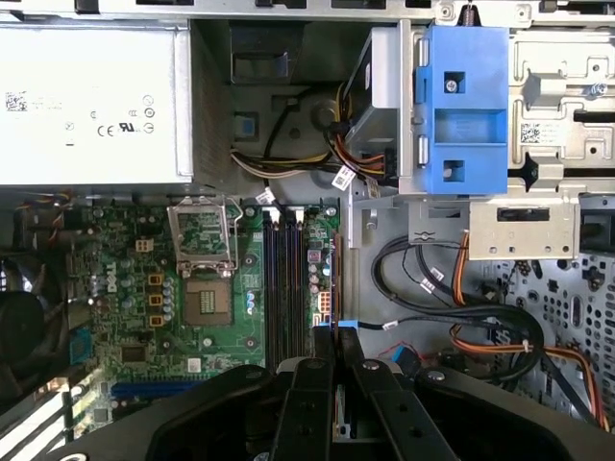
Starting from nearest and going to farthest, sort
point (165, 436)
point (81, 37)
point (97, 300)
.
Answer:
1. point (165, 436)
2. point (81, 37)
3. point (97, 300)

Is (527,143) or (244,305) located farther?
(244,305)

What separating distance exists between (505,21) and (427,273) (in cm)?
19.8

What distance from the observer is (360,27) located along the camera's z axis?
194 mm

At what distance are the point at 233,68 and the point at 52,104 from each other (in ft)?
0.30

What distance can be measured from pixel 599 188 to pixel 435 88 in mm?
105

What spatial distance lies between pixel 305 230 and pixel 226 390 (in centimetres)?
24.3

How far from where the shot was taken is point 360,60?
0.22m

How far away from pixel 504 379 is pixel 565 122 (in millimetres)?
185

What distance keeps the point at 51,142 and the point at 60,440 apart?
280 millimetres

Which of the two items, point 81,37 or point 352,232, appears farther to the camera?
point 352,232

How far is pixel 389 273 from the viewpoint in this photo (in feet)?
1.18

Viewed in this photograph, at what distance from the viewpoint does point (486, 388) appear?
0.325 feet

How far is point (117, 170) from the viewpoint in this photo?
19.0 centimetres

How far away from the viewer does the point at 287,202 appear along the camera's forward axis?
34.5 cm

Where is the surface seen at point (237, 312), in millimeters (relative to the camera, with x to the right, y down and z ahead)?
(-63, 70, 340)

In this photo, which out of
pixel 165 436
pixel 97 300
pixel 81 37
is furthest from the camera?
pixel 97 300

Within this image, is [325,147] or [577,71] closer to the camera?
[577,71]

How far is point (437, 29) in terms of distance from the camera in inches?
7.14

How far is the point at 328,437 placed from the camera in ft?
0.25

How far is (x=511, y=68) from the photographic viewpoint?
194mm

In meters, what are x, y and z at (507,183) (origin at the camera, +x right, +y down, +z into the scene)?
(0.099, -0.026, 0.188)

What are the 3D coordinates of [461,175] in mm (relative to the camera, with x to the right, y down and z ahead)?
(77, -30, 189)
